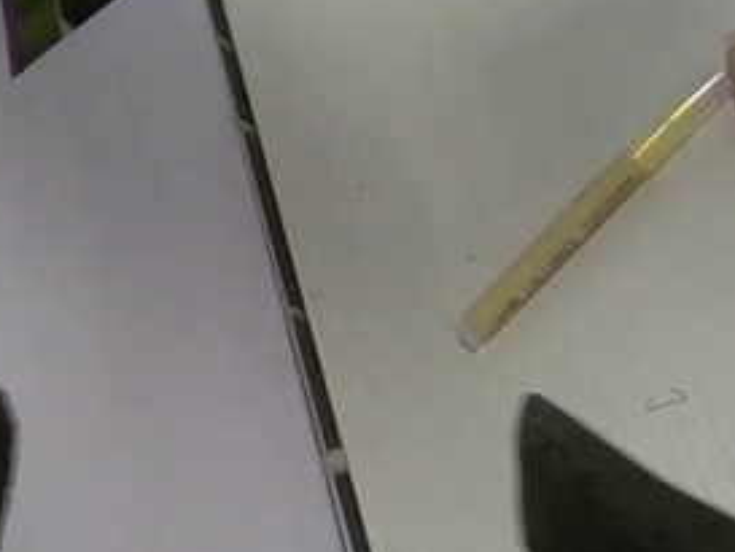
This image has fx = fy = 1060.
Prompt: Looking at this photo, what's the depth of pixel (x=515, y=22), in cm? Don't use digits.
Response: forty centimetres

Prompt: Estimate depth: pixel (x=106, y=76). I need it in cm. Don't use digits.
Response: fifty-two centimetres

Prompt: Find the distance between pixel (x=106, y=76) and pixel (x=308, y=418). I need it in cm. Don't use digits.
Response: twenty-three centimetres

